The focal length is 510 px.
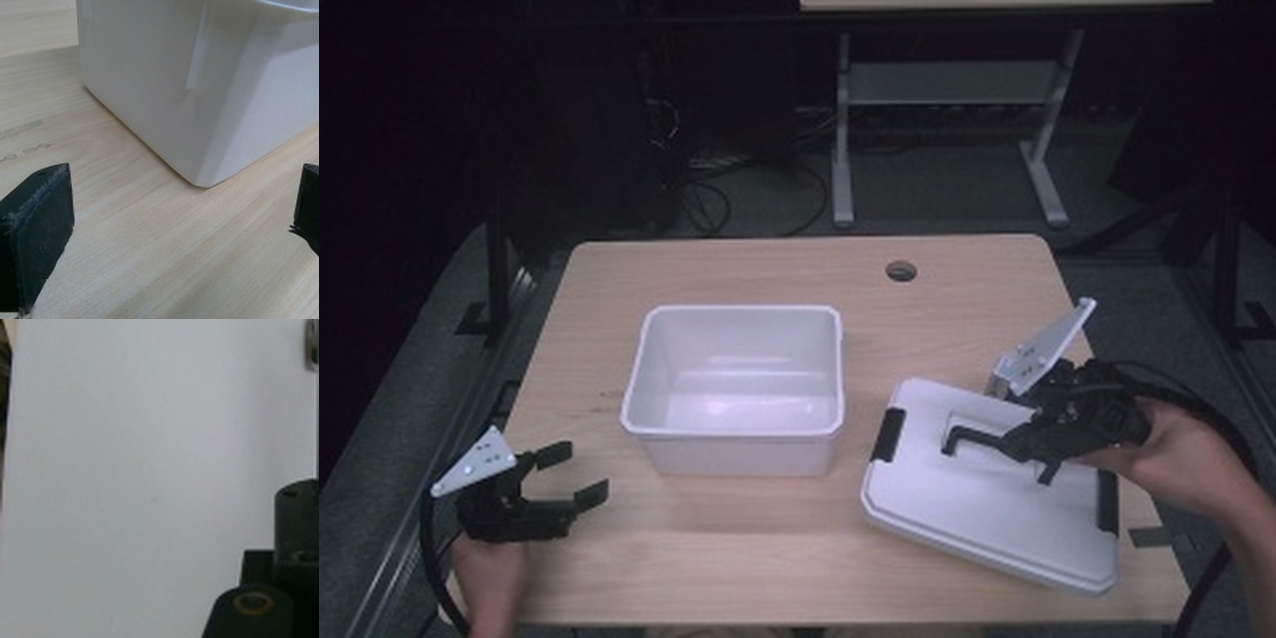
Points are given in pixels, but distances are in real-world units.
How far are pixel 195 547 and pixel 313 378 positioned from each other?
5.1 cm

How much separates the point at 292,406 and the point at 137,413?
0.129 feet

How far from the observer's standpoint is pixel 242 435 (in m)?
0.125

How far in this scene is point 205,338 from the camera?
13.2 cm

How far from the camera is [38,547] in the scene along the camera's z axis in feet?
0.441

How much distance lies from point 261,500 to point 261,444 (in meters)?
0.014

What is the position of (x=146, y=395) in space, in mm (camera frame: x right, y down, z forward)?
(-3, -21, 134)

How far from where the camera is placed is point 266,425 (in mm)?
124

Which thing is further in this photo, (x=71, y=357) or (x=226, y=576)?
(x=71, y=357)

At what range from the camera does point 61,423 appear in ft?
0.458

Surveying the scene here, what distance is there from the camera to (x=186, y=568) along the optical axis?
126mm

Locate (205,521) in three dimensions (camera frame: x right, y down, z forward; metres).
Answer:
(0.011, 0.011, 0.125)

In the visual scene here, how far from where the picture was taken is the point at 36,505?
13.7cm

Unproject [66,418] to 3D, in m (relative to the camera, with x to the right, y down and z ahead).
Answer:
(-0.023, -0.015, 0.139)

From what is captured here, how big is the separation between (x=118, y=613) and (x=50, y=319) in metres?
0.079

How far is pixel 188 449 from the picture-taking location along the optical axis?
0.423ft

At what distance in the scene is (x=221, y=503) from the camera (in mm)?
125
